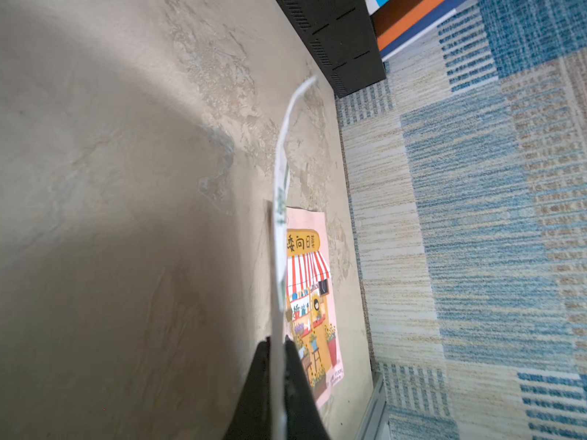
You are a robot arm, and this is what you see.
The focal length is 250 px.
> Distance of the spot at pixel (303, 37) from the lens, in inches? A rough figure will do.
14 inches
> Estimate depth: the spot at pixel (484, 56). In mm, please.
412 millimeters
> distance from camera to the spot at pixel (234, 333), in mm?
151 millimeters
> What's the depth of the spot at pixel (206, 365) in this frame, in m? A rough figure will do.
0.13 meters
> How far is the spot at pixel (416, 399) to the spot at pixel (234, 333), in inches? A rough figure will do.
17 inches
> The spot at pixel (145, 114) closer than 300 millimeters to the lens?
yes
